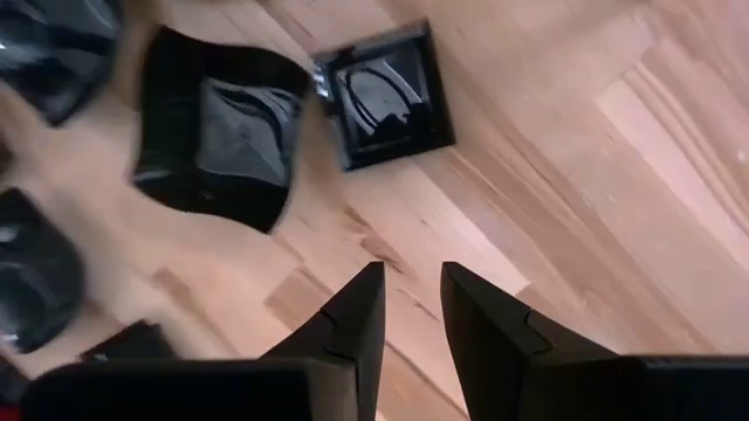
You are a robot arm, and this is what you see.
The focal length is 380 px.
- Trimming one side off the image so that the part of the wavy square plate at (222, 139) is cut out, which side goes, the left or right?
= left
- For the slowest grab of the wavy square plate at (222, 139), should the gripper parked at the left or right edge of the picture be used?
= right
